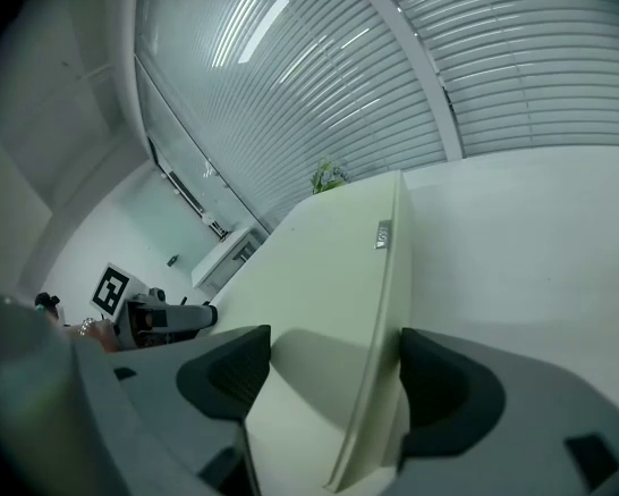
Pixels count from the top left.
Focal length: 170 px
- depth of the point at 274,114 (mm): 462
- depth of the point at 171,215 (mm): 2337
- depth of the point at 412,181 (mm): 303
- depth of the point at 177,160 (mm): 1323
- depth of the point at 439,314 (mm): 125
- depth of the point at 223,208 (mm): 1411
